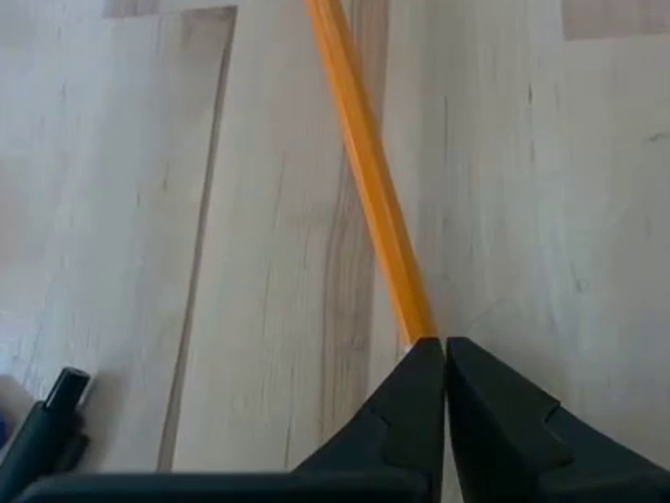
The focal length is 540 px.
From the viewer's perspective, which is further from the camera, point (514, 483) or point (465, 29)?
point (465, 29)

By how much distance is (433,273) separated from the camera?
116mm

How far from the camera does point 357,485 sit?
0.113 feet

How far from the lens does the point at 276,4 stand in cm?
15.3

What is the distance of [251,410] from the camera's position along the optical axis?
0.385 ft

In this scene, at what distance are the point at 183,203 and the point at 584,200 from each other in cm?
9.6

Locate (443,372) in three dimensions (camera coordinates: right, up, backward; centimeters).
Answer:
(1.8, -2.0, -8.6)

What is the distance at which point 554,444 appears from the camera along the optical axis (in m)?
0.060

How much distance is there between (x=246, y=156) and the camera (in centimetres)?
13.9

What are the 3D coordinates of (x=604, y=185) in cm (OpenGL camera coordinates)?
(5.9, 1.5, -11.1)

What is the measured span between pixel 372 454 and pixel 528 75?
10.0 cm

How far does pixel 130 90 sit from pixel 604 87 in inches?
4.92

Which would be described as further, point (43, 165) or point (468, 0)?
point (43, 165)

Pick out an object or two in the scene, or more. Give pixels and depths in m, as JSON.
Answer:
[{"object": "orange pencil", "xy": [365, 163], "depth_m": 0.127}]

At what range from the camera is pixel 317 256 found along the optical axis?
125mm

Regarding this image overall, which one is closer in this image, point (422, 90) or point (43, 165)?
point (422, 90)

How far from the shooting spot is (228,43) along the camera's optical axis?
0.503 feet
